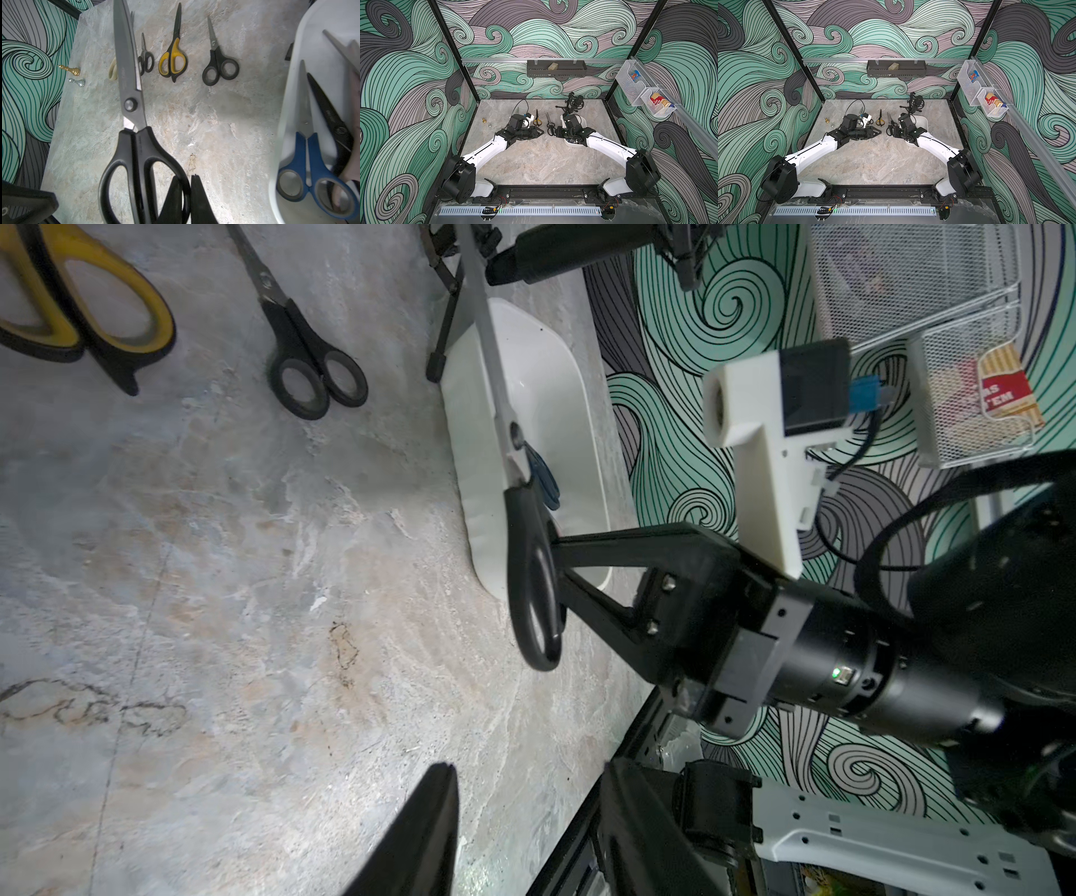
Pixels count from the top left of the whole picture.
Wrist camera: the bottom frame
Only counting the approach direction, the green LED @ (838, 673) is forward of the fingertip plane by 0.064 meters.
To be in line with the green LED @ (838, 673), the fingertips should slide 0.133 meters to the right.
